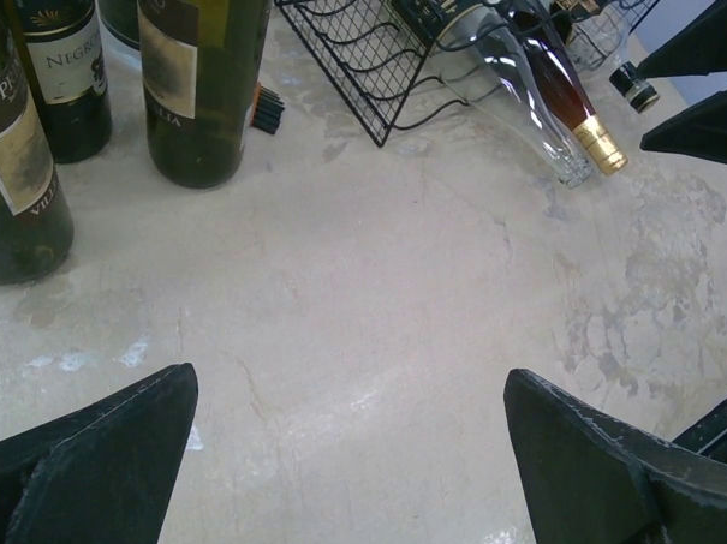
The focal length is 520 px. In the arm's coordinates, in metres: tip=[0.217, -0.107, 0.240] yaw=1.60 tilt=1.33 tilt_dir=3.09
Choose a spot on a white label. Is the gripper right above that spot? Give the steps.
White label: at (66, 59)
Where the gripper would land: (253, 478)
Error right in the picture ≈ -0.148 m
Error up in the picture ≈ 0.219 m
Picture right, in the arm's axes = (cos(yaw), sin(yaw)) = (cos(1.60), sin(1.60)) = (-0.029, 1.000)
Picture up, in the arm's axes = (-sin(yaw), cos(yaw)) = (-1.000, -0.029)
Move = error right · picture right + error up · picture up = -0.148 · (-0.029, 1.000) + 0.219 · (-1.000, -0.029) = (-0.215, -0.154) m
New position = tip + move = (0.217, -0.107) + (-0.215, -0.154) = (0.002, -0.261) m
Distance to move = √((-0.215)² + (-0.154)²) = 0.264 m
Lined up (within 0.02 m)? 0.264 ≥ 0.02, so no
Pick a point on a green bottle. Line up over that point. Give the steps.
Green bottle: at (201, 35)
Where the gripper would land: (253, 478)
Error right in the picture ≈ -0.070 m
Error up in the picture ≈ 0.209 m
Picture right, in the arm's axes = (cos(yaw), sin(yaw)) = (cos(1.60), sin(1.60)) = (-0.029, 1.000)
Picture up, in the arm's axes = (-sin(yaw), cos(yaw)) = (-1.000, -0.029)
Move = error right · picture right + error up · picture up = -0.070 · (-0.029, 1.000) + 0.209 · (-1.000, -0.029) = (-0.207, -0.076) m
New position = tip + move = (0.217, -0.107) + (-0.207, -0.076) = (0.010, -0.183) m
Distance to move = √((-0.207)² + (-0.076)²) = 0.221 m
Lined up already (within 0.02 m)? 0.221 ≥ 0.02, so no
